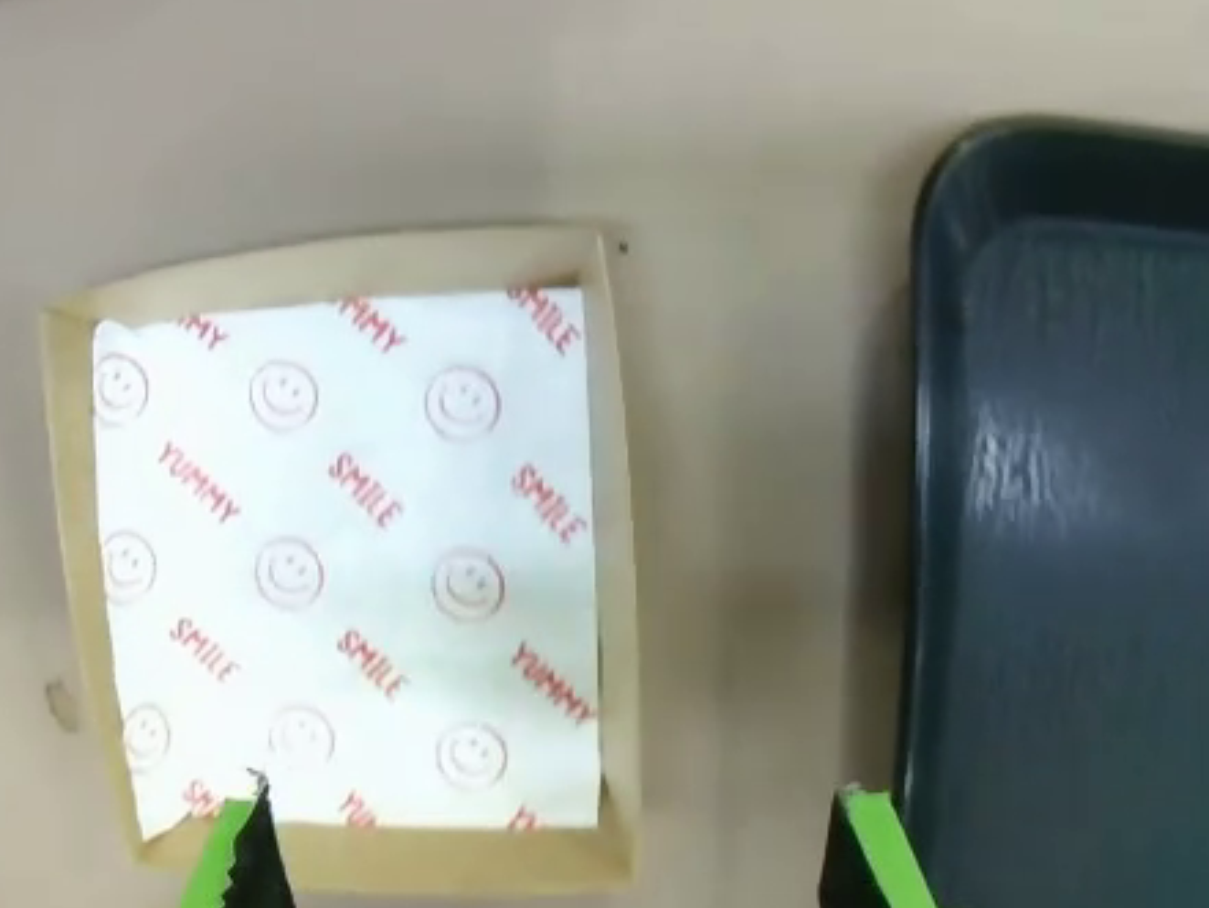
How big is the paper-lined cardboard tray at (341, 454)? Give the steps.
Physical size ≈ 16.3 cm
Opposite edges: (326, 241), (366, 890)
Size in the image = sqrt((366 - 326)^2 + (890 - 241)^2) = 650 px
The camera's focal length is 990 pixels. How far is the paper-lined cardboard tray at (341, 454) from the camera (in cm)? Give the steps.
Depth = focal length * physical size / size in the image = 990 * 16.3 / 650 = 24.8 cm
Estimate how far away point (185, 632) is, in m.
0.251
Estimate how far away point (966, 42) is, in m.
0.202
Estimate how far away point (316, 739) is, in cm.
25.5
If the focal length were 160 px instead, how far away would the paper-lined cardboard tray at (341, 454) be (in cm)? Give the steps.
Depth = focal length * physical size / size in the image = 160 * 16.3 / 650 = 4.0 cm
